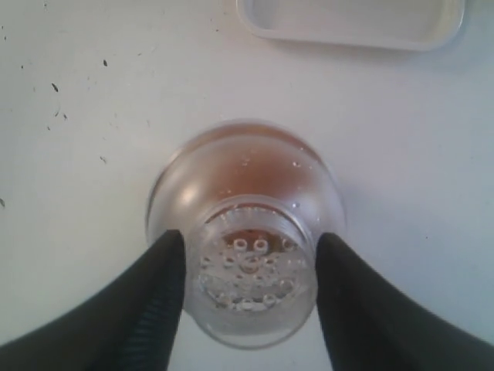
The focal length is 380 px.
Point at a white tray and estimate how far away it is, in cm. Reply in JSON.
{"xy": [409, 25], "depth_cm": 30.6}
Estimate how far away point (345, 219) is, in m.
0.310
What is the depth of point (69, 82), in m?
0.348
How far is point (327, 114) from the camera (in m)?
0.317
